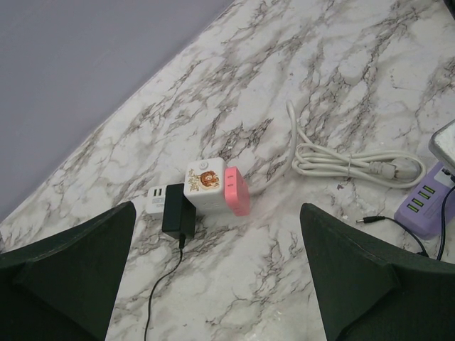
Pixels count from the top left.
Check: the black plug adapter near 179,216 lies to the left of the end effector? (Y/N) Y
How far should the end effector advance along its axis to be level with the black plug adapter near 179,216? approximately 0.121m
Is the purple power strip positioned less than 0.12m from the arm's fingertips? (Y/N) N
